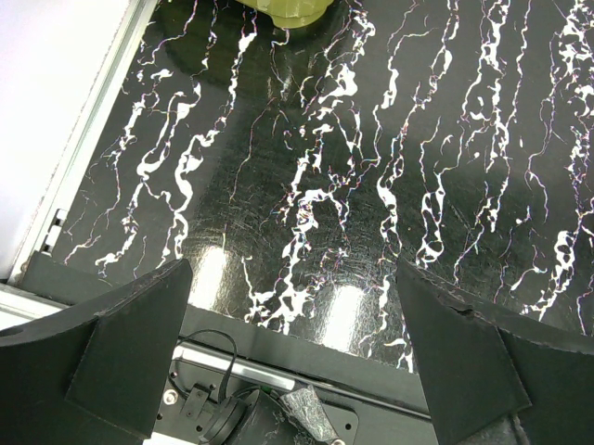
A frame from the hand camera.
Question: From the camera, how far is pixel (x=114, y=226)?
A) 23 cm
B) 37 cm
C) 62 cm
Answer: B

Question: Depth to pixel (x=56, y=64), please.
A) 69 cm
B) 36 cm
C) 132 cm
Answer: B

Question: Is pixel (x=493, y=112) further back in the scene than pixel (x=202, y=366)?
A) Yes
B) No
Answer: A

